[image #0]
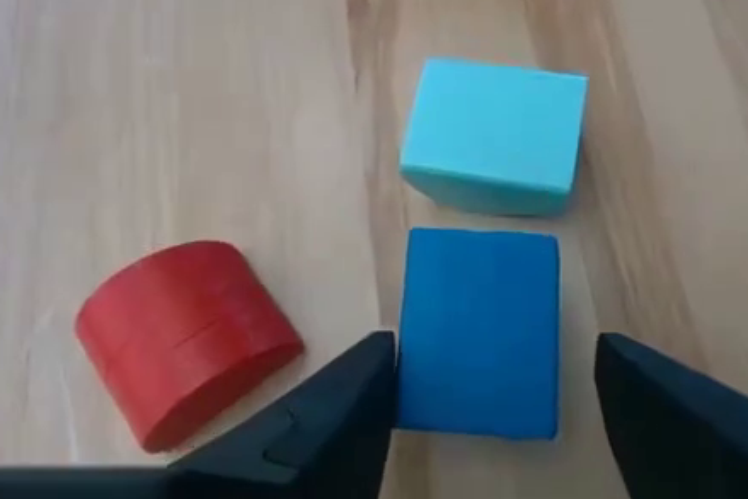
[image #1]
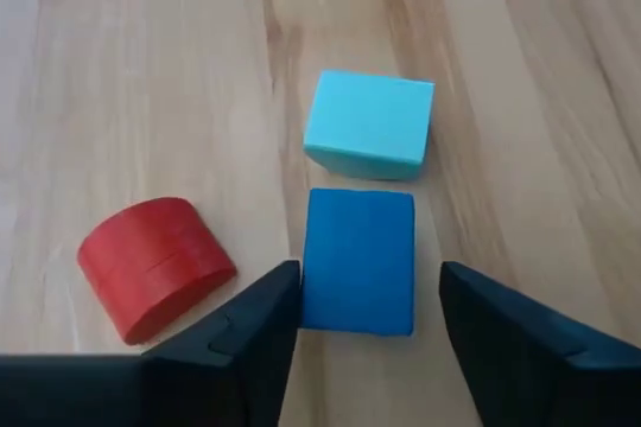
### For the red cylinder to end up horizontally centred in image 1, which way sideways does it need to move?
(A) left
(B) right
B

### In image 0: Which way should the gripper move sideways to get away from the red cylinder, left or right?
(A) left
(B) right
B

